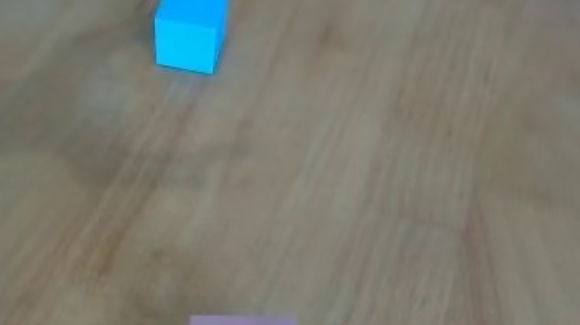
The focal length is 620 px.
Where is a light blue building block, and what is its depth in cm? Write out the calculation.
Pixel: (189, 21)
Edges: (156, 20), (225, 32)
Span in the image = √((225 − 156)² + (32 − 20)²) = 70 px
Physical span ≈ 3.4 cm
Depth = focal length × physical span / span in the image = 620 × 3.4 / 70 = 30.1 cm
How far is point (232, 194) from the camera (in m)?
0.275
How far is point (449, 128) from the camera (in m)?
0.300
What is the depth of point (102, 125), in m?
0.295
